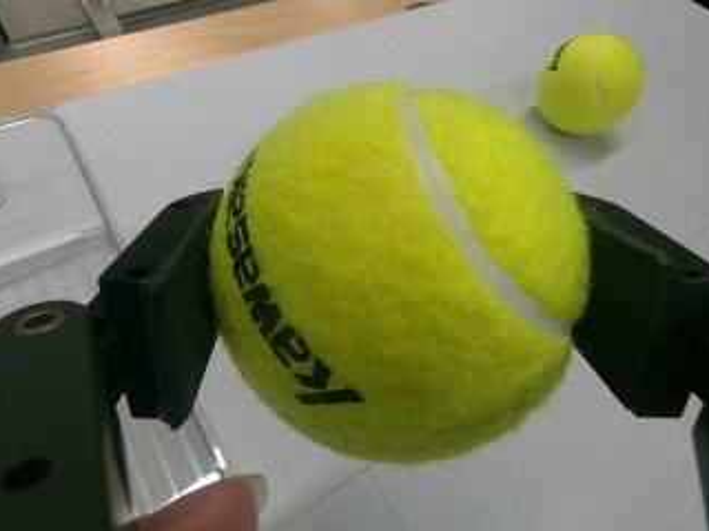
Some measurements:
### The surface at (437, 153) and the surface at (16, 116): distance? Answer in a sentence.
It's about 33.9 cm.

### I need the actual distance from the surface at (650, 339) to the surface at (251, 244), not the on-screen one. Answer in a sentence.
They're about 6.8 cm apart.

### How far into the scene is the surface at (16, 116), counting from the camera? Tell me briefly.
30.8 cm, roughly.

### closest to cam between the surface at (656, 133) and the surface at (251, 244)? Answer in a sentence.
The surface at (251, 244) is in front.

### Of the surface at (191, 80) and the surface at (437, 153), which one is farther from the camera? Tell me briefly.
The surface at (191, 80).

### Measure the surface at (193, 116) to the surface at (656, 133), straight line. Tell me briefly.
Straight line: 34.1 cm.

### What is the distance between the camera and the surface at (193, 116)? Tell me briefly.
Close to 32.4 cm.

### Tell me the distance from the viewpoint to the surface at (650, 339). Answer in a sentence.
The camera is 7.9 cm from the surface at (650, 339).

